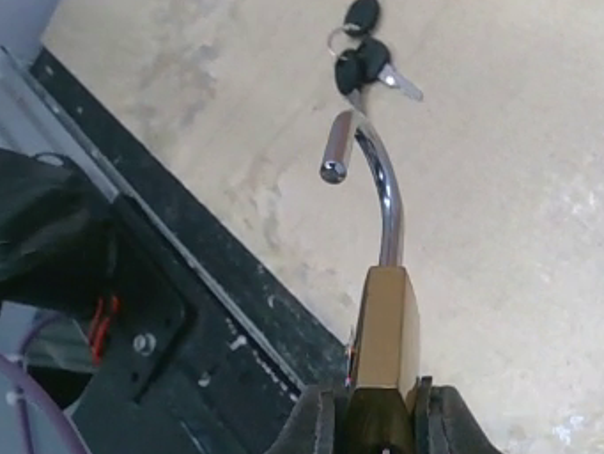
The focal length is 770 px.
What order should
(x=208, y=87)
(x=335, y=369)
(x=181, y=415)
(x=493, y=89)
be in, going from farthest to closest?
(x=208, y=87)
(x=181, y=415)
(x=335, y=369)
(x=493, y=89)

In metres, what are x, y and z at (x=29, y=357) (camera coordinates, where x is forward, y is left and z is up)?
(0.562, 0.189, -0.092)

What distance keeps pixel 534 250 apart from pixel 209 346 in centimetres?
20.4

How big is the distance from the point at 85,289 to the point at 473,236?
26.5 cm

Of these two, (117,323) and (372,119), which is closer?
(372,119)

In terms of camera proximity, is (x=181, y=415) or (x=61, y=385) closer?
(x=181, y=415)

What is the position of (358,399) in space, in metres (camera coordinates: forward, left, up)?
(0.124, -0.009, -0.028)

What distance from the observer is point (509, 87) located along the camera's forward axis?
1.172 ft

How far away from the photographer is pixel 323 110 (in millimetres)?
438

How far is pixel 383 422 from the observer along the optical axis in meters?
0.123

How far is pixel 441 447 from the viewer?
0.098m

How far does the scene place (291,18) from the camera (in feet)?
1.565

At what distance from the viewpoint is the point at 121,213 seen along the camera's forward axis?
54.1 cm

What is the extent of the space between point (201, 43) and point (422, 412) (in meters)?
0.451

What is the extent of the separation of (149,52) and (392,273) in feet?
1.533

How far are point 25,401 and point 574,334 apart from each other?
0.397m

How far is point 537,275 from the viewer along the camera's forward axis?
325 millimetres

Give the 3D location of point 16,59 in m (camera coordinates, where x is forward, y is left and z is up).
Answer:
(0.705, 0.245, 0.145)

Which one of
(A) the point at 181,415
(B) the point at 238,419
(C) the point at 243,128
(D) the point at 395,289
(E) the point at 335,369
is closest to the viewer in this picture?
(D) the point at 395,289

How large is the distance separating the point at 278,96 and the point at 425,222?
0.141m

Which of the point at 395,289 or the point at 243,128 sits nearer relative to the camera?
the point at 395,289

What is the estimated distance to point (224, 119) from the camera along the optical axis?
49.7 cm

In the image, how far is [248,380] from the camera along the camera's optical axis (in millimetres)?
423
